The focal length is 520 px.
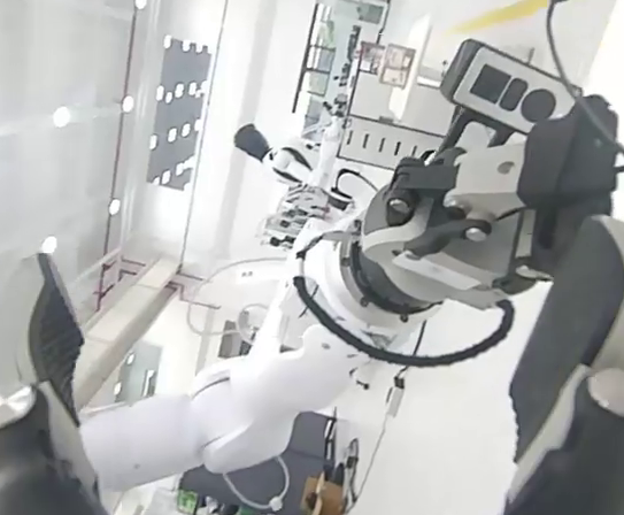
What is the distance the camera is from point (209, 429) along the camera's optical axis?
542 mm

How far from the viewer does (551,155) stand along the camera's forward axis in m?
0.16

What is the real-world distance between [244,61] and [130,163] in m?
2.28

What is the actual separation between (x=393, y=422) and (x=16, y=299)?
12.447ft

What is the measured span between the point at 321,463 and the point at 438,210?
5.21 metres

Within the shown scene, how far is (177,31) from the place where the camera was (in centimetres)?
714.3

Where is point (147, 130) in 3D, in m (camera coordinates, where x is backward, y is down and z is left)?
(-7.405, -1.923, 2.446)

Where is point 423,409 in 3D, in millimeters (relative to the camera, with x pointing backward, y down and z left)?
(-3115, 874, -652)

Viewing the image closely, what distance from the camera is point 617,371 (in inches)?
3.03

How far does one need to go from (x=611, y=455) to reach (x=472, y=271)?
0.529 ft

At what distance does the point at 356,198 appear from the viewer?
3.35m

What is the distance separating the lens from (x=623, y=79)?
559mm

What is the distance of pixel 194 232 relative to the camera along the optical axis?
7.79m

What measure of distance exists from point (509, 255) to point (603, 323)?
139mm

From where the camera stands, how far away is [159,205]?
771.5 cm

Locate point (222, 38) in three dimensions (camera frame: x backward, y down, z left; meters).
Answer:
(-7.083, -3.187, 1.299)

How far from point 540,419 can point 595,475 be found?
0.01m

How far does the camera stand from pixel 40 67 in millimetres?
5725
